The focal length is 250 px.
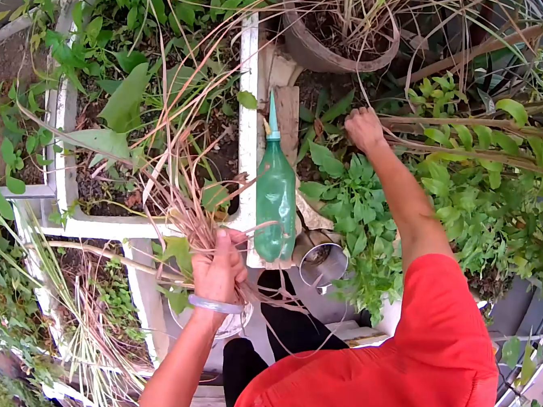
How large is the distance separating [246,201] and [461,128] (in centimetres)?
39.8

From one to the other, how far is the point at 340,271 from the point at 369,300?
11.2 centimetres

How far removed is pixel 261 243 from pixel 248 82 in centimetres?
34.9

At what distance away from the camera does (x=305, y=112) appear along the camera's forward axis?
23.44 inches

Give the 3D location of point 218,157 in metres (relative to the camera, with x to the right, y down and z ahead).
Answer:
(-0.105, -0.090, 0.481)

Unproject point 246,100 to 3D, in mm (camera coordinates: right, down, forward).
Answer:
(-43, -177, 402)

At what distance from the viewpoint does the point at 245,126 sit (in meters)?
0.419

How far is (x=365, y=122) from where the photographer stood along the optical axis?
0.464 meters

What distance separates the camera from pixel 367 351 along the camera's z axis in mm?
251

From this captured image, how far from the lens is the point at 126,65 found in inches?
11.97

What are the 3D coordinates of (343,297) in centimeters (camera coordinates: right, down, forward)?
(17.7, 23.7, 57.1)

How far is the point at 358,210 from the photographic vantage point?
0.525 m

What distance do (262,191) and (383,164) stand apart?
0.875 feet

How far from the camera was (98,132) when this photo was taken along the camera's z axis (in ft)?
0.727

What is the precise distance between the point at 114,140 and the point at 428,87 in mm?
503

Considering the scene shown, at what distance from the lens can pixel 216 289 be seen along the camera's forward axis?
0.263 m

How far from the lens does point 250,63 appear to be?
1.321 feet
